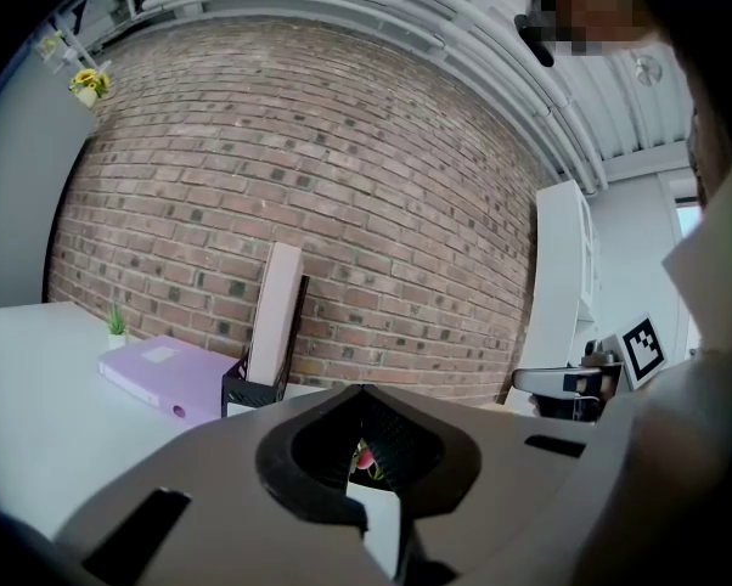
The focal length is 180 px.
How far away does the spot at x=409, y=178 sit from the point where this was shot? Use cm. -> 59.4
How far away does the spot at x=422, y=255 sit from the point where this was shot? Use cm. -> 62.1
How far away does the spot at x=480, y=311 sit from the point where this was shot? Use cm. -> 73.0
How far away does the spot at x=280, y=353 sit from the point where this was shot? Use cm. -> 25.7
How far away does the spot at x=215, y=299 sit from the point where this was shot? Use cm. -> 42.6
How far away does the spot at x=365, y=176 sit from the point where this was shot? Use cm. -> 54.4
